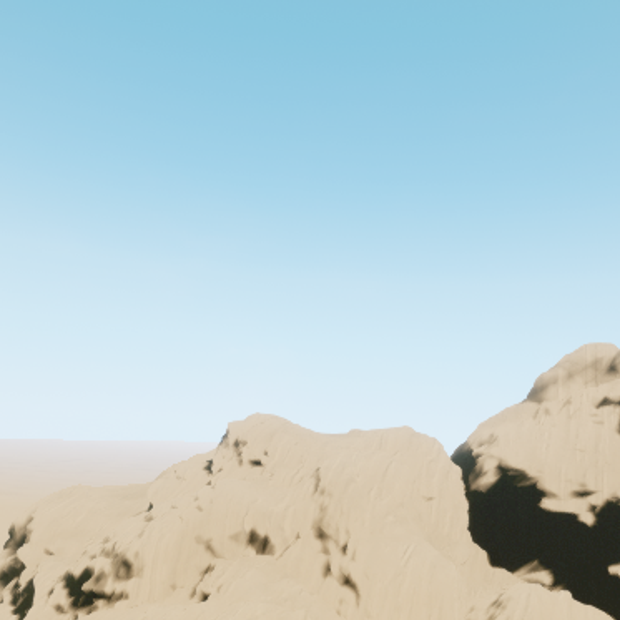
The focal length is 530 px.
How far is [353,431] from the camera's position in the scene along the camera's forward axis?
242 feet

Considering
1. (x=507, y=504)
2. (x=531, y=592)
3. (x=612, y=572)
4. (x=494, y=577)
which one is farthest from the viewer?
(x=507, y=504)

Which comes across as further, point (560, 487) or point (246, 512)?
point (560, 487)

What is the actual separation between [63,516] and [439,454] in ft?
163

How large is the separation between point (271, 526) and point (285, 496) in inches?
153

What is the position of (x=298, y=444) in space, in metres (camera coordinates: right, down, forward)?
(-1.32, 16.41, 62.21)

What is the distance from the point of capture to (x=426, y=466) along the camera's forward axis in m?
61.4

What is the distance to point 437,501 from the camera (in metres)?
58.7

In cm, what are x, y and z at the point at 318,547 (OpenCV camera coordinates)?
(82, 2274, 4910)

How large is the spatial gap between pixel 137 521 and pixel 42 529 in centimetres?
2183

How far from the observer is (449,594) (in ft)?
146

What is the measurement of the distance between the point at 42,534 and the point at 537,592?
58.6 meters

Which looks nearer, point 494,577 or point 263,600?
point 263,600

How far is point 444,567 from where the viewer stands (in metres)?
46.8

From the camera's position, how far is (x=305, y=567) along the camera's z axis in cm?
4754

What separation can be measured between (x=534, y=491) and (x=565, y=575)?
28.2 ft

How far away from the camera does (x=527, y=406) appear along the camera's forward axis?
68127 mm

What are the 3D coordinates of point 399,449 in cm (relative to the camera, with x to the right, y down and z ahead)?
(1093, 1744, 6365)

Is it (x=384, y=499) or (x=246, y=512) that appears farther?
(x=384, y=499)

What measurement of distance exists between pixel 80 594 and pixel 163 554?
11398 mm

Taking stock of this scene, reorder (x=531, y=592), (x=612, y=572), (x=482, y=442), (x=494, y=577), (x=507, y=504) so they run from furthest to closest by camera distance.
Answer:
1. (x=482, y=442)
2. (x=507, y=504)
3. (x=494, y=577)
4. (x=612, y=572)
5. (x=531, y=592)

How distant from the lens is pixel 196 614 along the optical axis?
38.0m

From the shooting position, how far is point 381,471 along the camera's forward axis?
57.8 meters
